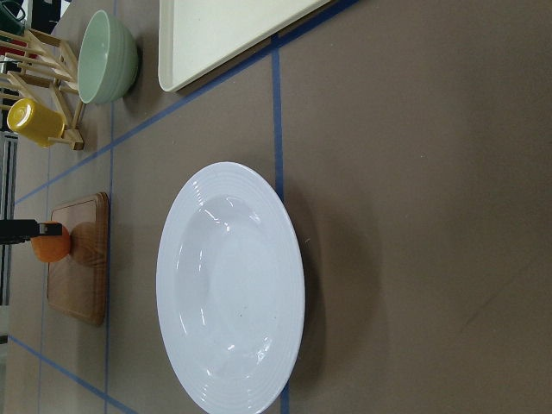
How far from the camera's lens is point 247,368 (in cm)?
33.6

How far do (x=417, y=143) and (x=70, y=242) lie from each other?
68.7 centimetres

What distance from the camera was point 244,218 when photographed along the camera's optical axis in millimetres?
367

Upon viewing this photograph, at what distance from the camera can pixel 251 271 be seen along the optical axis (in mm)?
364

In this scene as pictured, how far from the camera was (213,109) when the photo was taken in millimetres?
442

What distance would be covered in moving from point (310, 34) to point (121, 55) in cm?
33.0

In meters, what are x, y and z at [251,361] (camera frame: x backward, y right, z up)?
(-0.338, -0.021, -0.133)

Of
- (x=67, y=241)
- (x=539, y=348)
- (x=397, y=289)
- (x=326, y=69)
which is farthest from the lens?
(x=67, y=241)

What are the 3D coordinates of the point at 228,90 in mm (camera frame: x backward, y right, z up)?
(-424, -51, 123)

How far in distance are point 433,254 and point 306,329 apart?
0.13 m

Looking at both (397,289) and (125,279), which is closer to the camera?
(397,289)

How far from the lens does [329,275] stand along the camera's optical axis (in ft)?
1.01

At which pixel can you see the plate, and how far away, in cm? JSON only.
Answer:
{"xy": [231, 288], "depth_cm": 38.4}

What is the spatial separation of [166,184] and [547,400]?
17.27 inches

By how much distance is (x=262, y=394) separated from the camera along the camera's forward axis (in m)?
0.31

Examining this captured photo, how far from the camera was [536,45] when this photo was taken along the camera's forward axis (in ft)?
0.70

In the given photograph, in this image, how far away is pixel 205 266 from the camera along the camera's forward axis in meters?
0.41

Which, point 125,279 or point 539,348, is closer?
point 539,348
